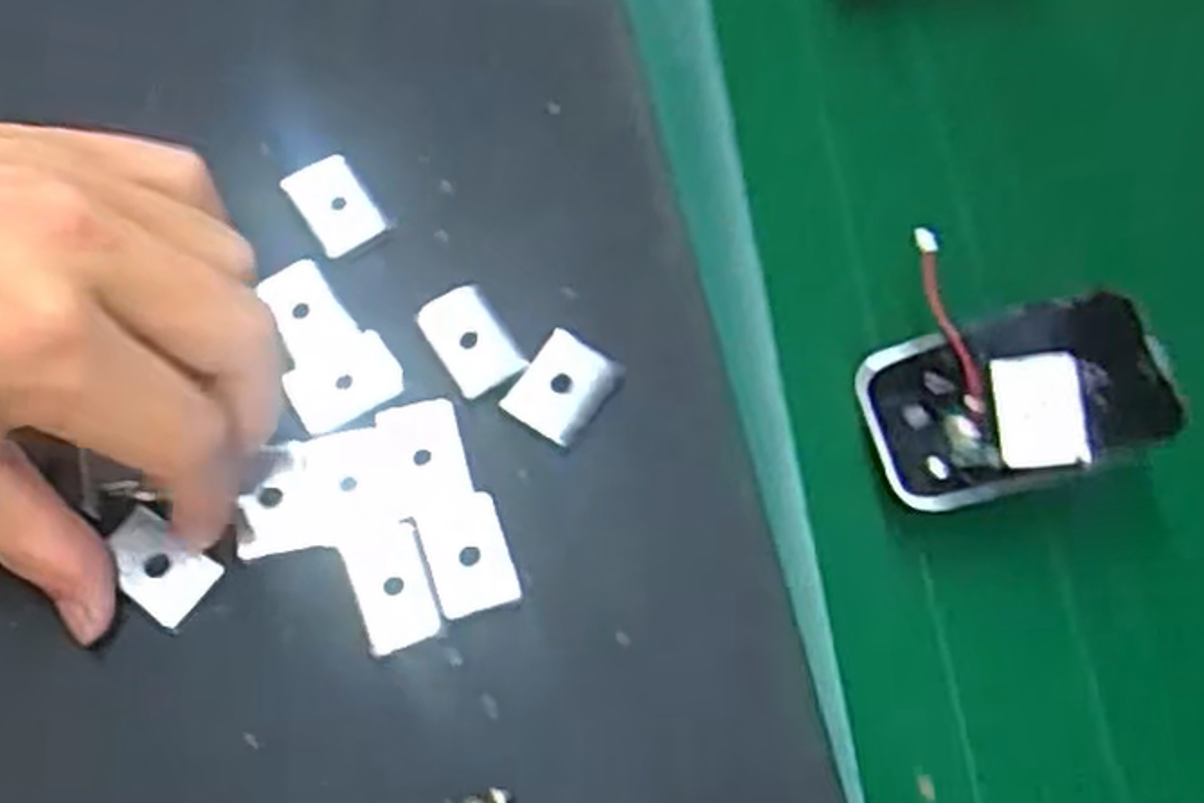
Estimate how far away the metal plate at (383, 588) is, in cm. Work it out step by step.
Opposite edges: (370, 525), (411, 646)
Physical size ≈ 3.1 cm
Apparent size = √((411 − 370)² + (646 − 525)²) = 128 px
Focal length ≈ 1220 px
Depth = focal length × physical size ÷ apparent size = 1220 × 3.1 ÷ 128 = 29.5 cm
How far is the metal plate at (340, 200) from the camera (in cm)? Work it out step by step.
Opposite edges: (306, 165), (360, 247)
Physical size ≈ 2.7 cm
Apparent size = √((360 − 306)² + (247 − 165)²) = 98 px
Depth = focal length × physical size ÷ apparent size = 1220 × 2.7 ÷ 98 = 33.6 cm
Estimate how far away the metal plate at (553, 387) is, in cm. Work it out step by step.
Opposite edges: (591, 347), (531, 430)
Physical size ≈ 2.6 cm
Apparent size = √((591 − 531)² + (430 − 347)²) = 102 px
Depth = focal length × physical size ÷ apparent size = 1220 × 2.6 ÷ 102 = 31.1 cm
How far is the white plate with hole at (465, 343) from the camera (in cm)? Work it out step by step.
Opposite edges: (441, 295), (500, 386)
Physical size ≈ 2.9 cm
Apparent size = √((500 − 441)² + (386 − 295)²) = 108 px
Depth = focal length × physical size ÷ apparent size = 1220 × 2.9 ÷ 108 = 32.8 cm
